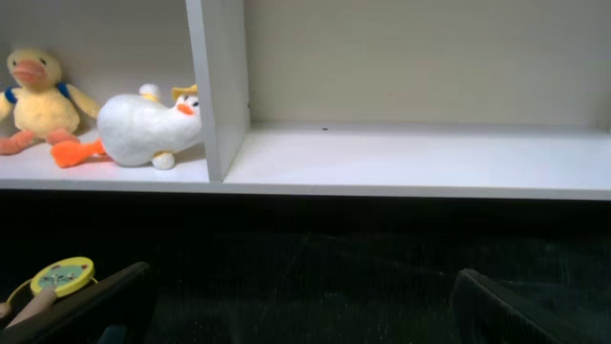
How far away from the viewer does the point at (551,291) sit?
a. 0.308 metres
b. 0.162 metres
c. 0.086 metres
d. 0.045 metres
a
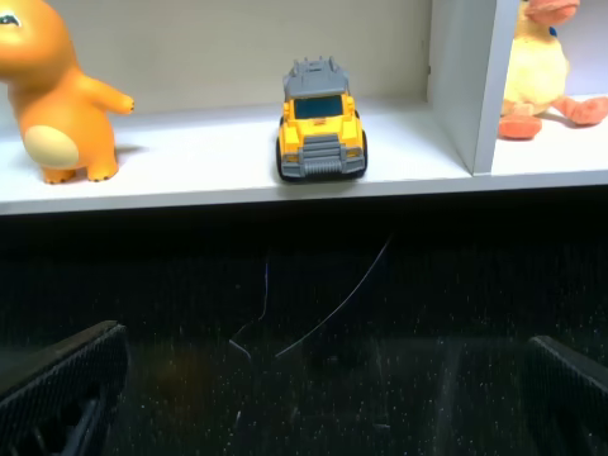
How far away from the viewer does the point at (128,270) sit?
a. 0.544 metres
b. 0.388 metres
b
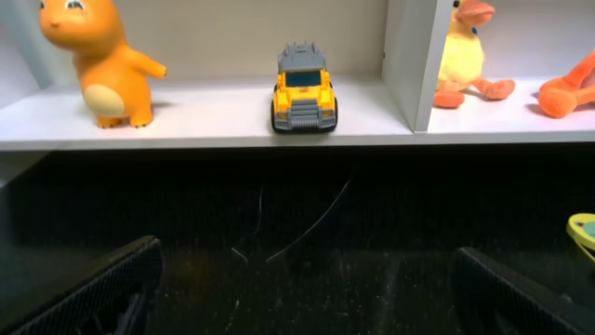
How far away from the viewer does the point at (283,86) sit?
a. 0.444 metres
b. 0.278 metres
b
